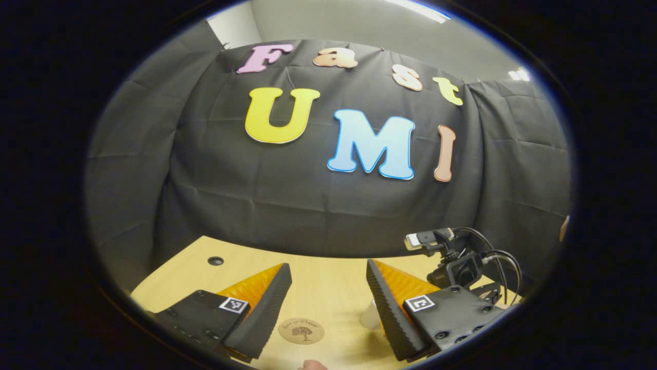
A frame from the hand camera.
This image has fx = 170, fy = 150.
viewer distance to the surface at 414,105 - 70.5 centimetres
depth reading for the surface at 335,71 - 67.2 centimetres
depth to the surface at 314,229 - 73.2 centimetres
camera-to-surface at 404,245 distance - 76.9 centimetres
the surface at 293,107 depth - 68.7 centimetres
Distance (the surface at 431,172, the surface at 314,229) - 67.9 centimetres
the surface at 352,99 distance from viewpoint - 69.7 centimetres
